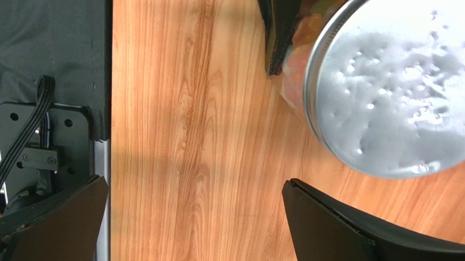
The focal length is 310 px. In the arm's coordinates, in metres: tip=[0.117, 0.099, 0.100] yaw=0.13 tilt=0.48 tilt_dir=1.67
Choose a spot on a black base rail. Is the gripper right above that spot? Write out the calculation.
Black base rail: at (17, 42)
Spot straight below the gripper: (194, 124)
Gap right in the image ≈ -0.121 m
Gap up in the image ≈ 0.062 m
Image right, in the arm's axes = (cos(yaw), sin(yaw)) = (cos(0.13), sin(0.13)) = (0.992, 0.130)
Image up, in the arm's axes = (-sin(yaw), cos(yaw)) = (-0.130, 0.992)
Move = gap right × image right + gap up × image up = -0.121 × (0.992, 0.130) + 0.062 × (-0.130, 0.992) = (-0.128, 0.046) m
New position = tip + move = (0.117, 0.099) + (-0.128, 0.046) = (-0.011, 0.145) m
Length of the move = √((-0.128)² + 0.046²) = 0.136 m
Lined up (within 0.02 m)? 0.136 ≥ 0.02, so no
